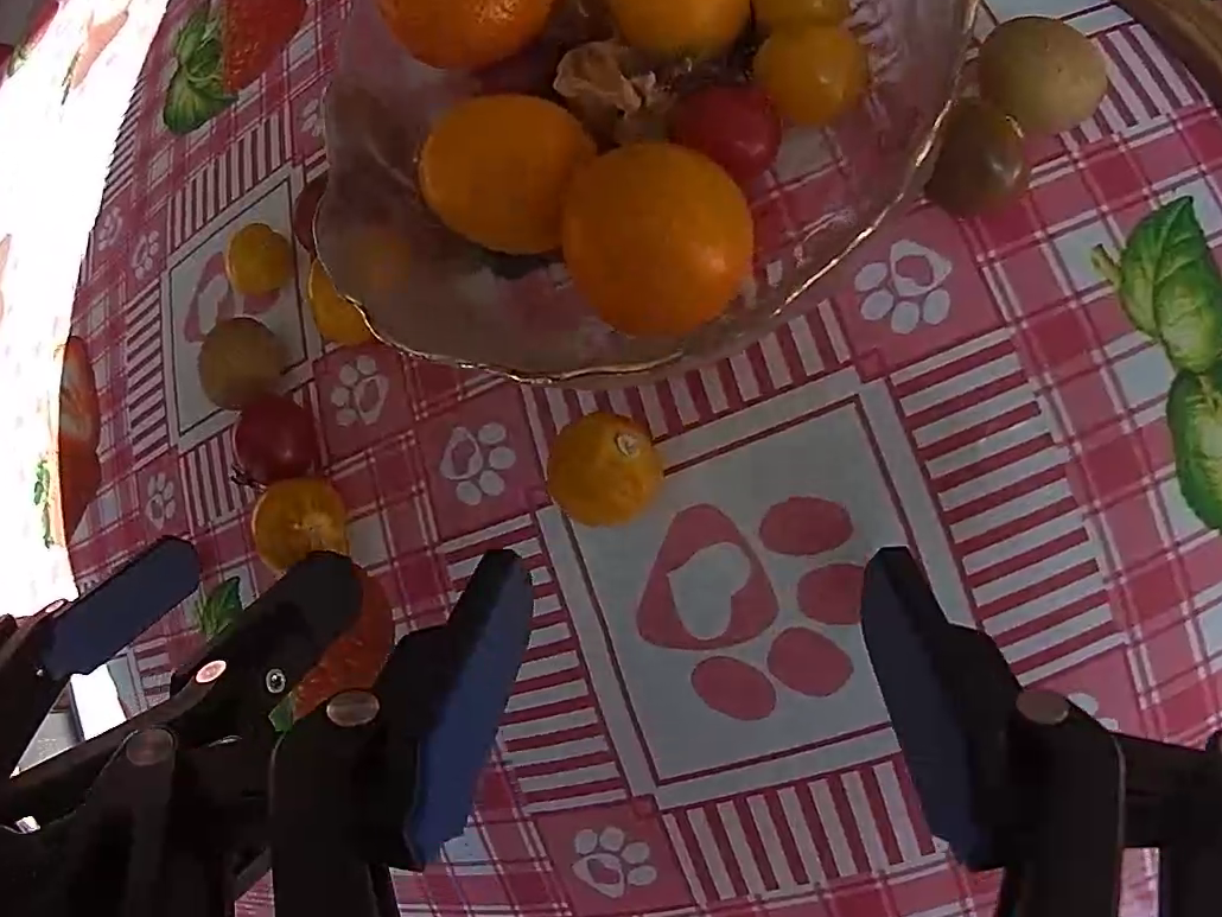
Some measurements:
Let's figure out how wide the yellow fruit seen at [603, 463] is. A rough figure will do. 2 cm
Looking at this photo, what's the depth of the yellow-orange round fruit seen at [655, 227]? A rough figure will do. 12 cm
